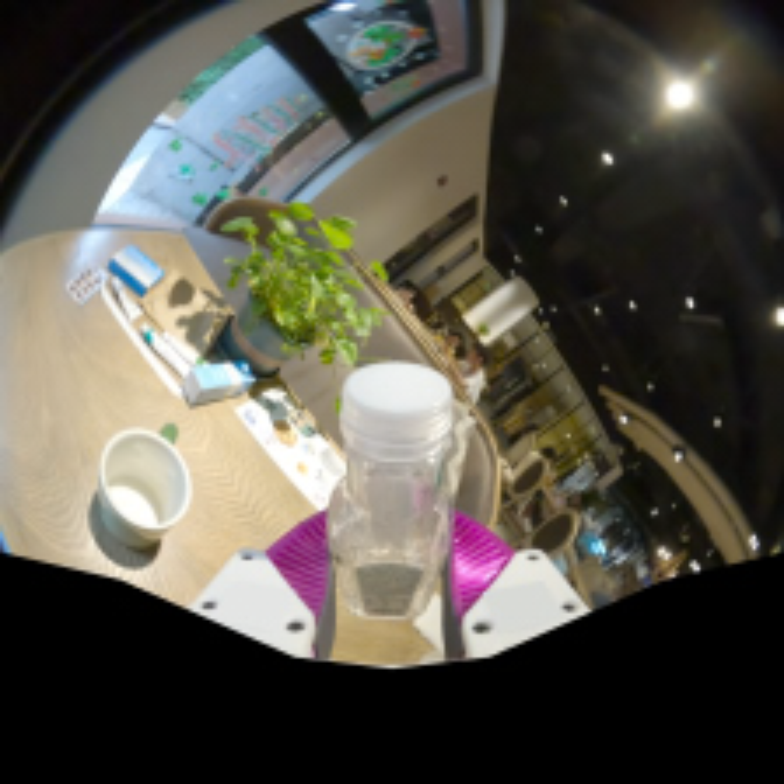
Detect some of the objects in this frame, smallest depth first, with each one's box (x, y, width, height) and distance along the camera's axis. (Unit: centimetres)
1. toothbrush: [140, 322, 52, 56], 32.6 cm
2. blue and white box: [182, 364, 74, 42], 35.5 cm
3. toothbrush: [161, 332, 39, 32], 37.8 cm
4. green potted plant: [220, 203, 165, 171], 41.6 cm
5. brown chair: [528, 508, 64, 101], 196.3 cm
6. brown chair: [500, 452, 50, 87], 274.8 cm

